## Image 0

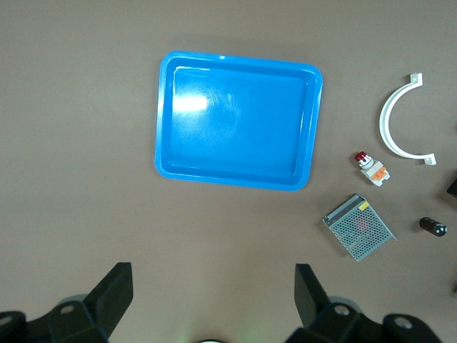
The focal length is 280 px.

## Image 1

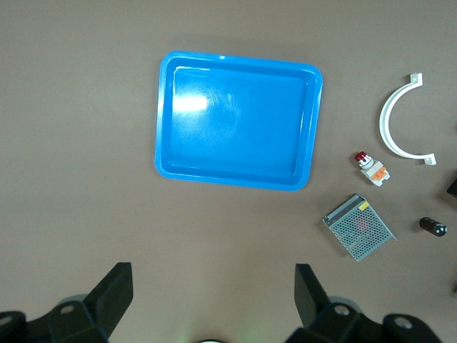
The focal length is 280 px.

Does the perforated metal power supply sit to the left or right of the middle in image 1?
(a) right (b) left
a
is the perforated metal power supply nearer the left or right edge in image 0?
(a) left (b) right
b
